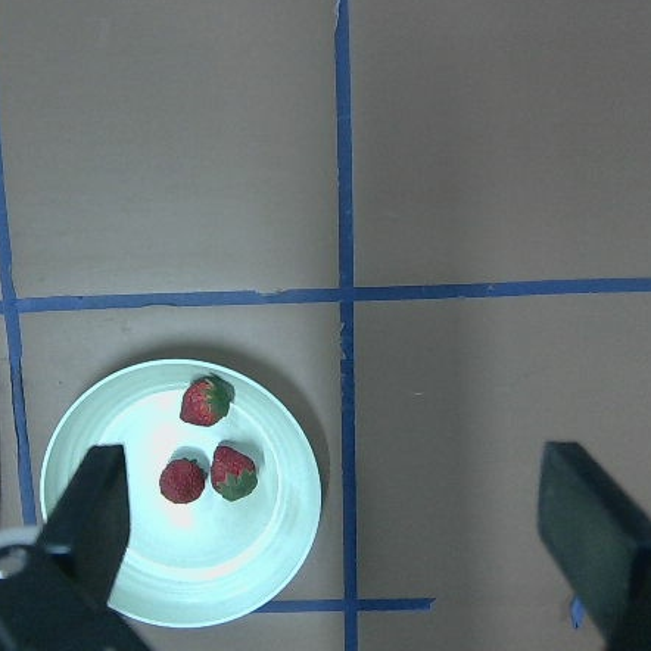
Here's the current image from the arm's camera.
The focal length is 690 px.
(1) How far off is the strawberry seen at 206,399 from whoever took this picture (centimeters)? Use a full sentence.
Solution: The estimated depth of the strawberry seen at 206,399 from the camera is 46.2cm.
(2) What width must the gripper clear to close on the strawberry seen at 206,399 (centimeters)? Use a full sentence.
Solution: Side to side, the width of the strawberry seen at 206,399 is about 3.1cm.
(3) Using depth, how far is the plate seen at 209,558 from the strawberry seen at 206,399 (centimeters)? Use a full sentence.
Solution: Measured point to point, the plate seen at 209,558 and the strawberry seen at 206,399 are 13.4cm apart.
